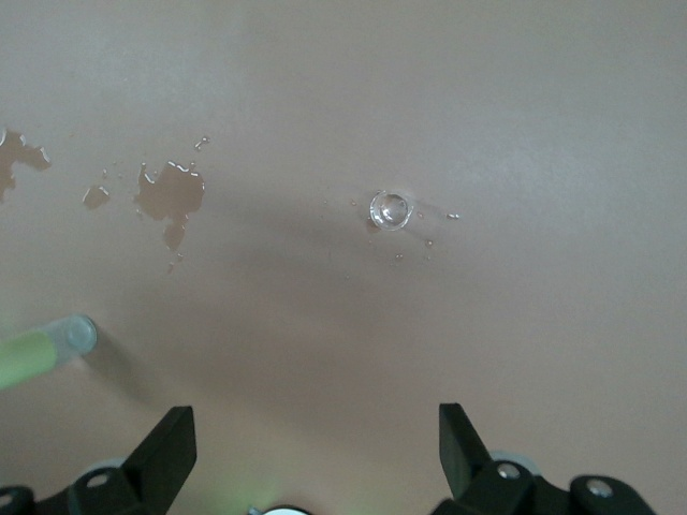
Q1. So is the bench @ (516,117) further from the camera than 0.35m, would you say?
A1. yes

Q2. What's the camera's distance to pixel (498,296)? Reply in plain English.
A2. Relative to the camera, pixel (498,296) sits at a depth of 0.560m.

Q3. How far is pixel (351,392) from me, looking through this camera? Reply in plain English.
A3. From where the picture was taken, pixel (351,392) is about 0.633m away.

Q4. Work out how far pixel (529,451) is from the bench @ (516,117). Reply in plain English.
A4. Straight-line distance, pixel (529,451) to the bench @ (516,117): 0.458m.

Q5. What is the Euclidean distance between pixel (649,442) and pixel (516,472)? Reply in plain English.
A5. The 3D distance between pixel (649,442) and pixel (516,472) comes to 0.601m.

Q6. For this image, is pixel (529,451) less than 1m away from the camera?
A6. yes

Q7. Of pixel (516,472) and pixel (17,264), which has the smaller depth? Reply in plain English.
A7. Comparing pixel (516,472) with pixel (17,264), the nearer to the camera is pixel (516,472).

